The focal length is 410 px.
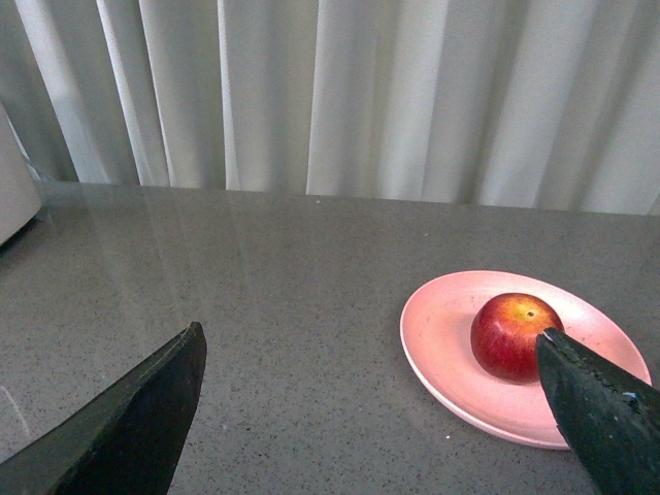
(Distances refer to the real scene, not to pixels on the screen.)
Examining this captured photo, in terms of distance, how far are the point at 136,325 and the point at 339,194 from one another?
1.405 ft

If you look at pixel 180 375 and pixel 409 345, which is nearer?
pixel 180 375

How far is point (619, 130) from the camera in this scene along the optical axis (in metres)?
0.640

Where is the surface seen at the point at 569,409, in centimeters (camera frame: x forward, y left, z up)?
(8.7, -5.1, -3.3)

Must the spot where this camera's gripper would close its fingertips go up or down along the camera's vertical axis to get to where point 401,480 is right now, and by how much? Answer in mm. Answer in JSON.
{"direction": "down", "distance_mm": 149}

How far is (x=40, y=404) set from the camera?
36.7 cm

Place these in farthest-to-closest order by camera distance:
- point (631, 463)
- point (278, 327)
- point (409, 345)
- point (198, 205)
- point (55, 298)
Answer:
point (198, 205) → point (55, 298) → point (278, 327) → point (409, 345) → point (631, 463)

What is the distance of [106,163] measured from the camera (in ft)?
2.570

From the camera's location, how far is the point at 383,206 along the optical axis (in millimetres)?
719

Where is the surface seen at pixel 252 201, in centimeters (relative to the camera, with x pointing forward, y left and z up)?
(73.9, 13.8, 9.3)

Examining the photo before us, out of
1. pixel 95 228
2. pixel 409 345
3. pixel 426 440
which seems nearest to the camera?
pixel 426 440

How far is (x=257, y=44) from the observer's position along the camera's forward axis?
617 millimetres

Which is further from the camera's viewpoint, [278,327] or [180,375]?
[278,327]

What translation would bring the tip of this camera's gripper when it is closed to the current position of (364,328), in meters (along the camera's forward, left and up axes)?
(0.349, -0.030, -0.061)

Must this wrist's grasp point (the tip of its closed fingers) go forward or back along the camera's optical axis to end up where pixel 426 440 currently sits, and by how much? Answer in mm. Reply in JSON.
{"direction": "forward", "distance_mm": 233}

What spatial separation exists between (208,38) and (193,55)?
36mm

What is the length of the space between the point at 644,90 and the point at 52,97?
0.957m

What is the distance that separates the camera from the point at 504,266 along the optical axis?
1.816 ft

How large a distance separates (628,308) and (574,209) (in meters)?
0.300

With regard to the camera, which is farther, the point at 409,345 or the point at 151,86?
the point at 151,86

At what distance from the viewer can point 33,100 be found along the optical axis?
0.740 metres

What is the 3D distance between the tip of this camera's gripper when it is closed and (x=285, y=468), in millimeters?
261

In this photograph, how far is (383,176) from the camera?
73.6cm

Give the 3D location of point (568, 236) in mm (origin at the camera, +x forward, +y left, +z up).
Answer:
(626, -367, 26)

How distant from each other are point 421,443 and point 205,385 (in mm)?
200

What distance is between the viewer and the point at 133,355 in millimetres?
418

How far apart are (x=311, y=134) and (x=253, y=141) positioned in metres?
0.108
